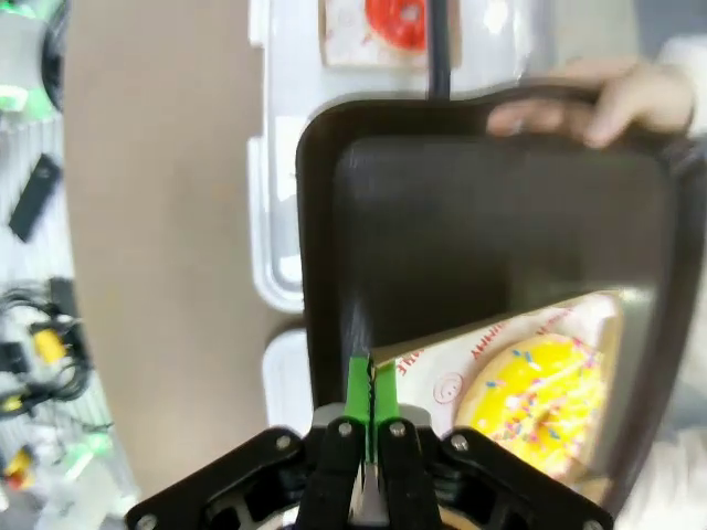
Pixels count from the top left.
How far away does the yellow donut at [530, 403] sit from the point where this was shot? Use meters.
About 0.164m

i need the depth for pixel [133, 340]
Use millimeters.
About 447mm

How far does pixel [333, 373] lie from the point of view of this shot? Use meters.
About 0.215m

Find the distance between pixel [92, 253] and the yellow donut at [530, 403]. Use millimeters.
About 477mm

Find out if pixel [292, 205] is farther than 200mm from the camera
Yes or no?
Yes

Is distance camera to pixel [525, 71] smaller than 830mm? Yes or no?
Yes

